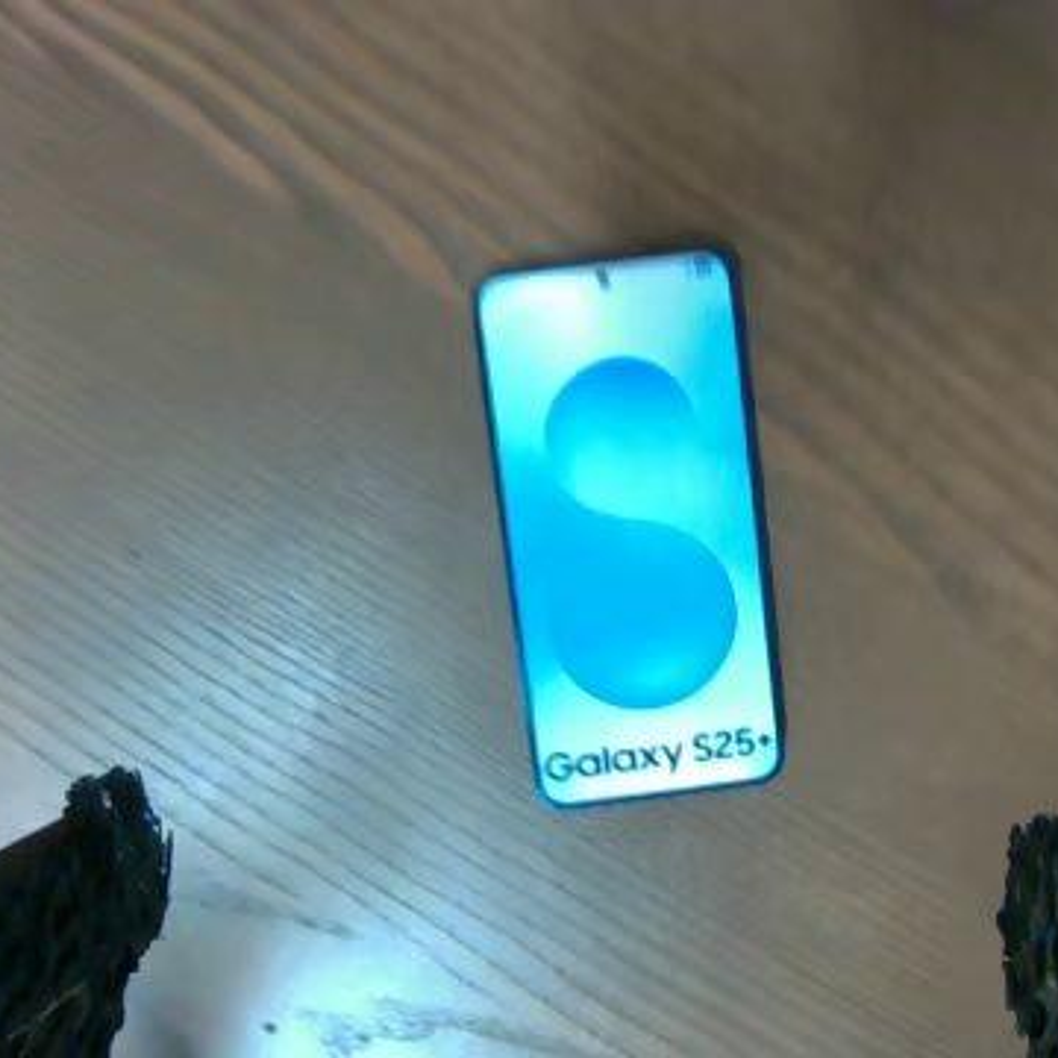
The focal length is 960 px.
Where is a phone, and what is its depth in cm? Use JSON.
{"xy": [612, 336], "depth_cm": 27.1}
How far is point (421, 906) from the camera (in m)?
0.294
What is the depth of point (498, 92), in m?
0.270
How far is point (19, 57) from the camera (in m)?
0.261
